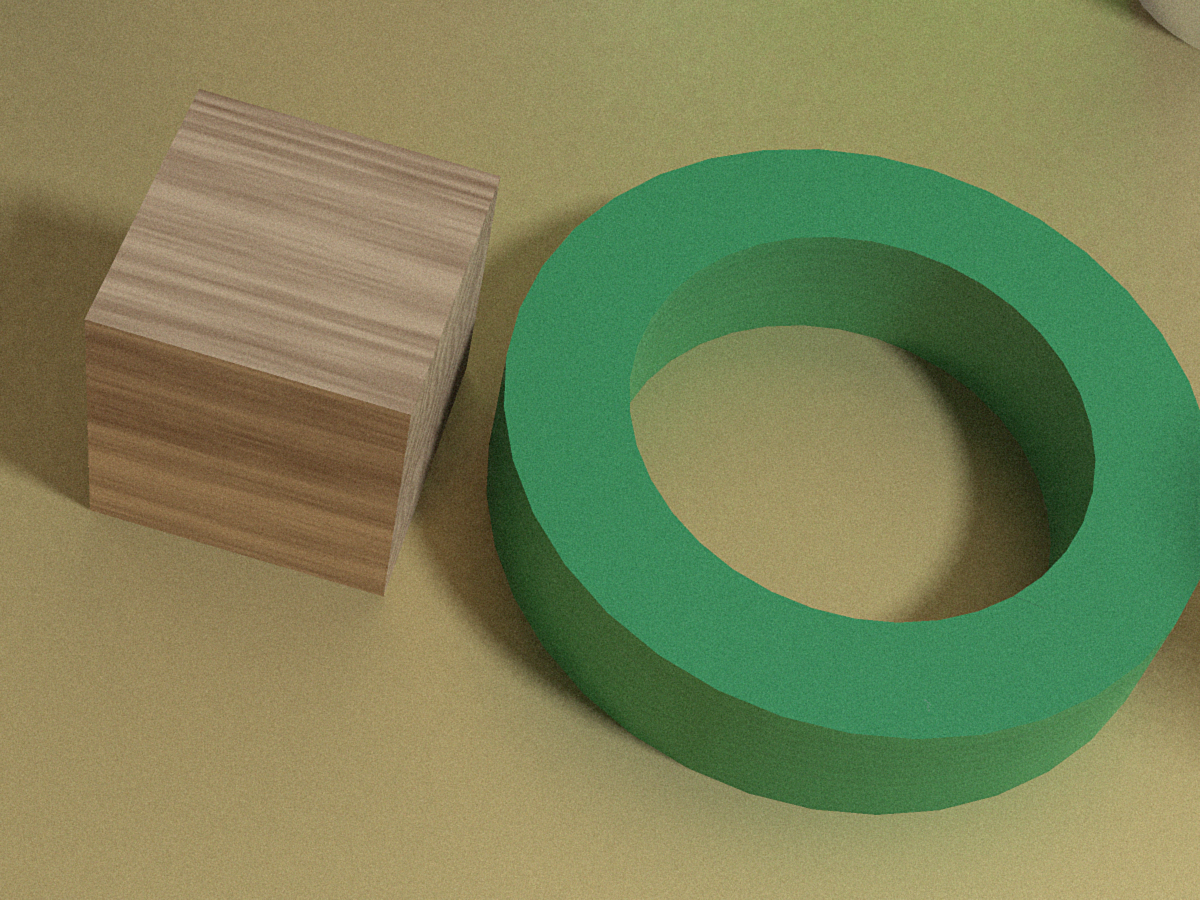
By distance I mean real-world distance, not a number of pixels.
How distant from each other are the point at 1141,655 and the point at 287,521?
0.433ft

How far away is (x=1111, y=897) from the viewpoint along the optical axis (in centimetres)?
37.4

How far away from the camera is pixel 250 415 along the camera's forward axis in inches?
14.03

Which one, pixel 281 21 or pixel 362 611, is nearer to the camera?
pixel 362 611

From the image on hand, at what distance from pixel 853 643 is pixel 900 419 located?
68 mm

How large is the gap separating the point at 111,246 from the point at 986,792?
0.173 metres

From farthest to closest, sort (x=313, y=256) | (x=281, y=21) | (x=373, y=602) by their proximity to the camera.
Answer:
(x=281, y=21)
(x=373, y=602)
(x=313, y=256)

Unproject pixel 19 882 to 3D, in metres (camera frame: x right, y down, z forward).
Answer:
(-0.083, 0.062, 0.349)

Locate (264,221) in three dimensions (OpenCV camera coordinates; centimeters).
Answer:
(-5.0, -3.4, 36.4)

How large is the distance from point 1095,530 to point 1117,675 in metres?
0.026

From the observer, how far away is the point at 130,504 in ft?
1.255

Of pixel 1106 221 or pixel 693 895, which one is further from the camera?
pixel 1106 221

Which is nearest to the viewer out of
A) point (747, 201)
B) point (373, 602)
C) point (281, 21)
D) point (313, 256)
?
point (313, 256)

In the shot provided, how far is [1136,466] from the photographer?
1.290 feet

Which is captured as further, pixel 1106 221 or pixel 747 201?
pixel 1106 221

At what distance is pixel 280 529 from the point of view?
37.8 centimetres

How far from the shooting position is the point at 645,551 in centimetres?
36.9

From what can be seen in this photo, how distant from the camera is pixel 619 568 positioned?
0.367 meters

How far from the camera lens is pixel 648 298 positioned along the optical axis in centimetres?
39.8

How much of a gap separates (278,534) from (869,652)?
9.3cm

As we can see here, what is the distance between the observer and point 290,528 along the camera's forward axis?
37.7 centimetres

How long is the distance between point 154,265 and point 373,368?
36 mm

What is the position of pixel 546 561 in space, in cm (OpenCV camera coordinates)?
(-0.8, 1.7, 37.2)
